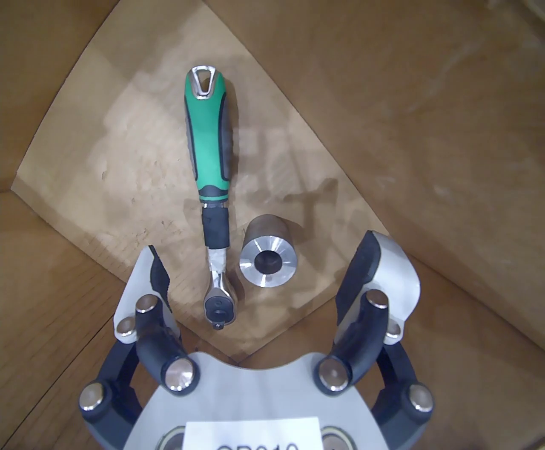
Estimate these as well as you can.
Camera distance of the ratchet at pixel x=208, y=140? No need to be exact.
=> 5 in.
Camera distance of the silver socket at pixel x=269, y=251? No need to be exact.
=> 6 in.
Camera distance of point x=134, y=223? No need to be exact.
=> 7 in.
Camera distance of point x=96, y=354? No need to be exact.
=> 6 in.
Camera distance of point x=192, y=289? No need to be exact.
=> 8 in.
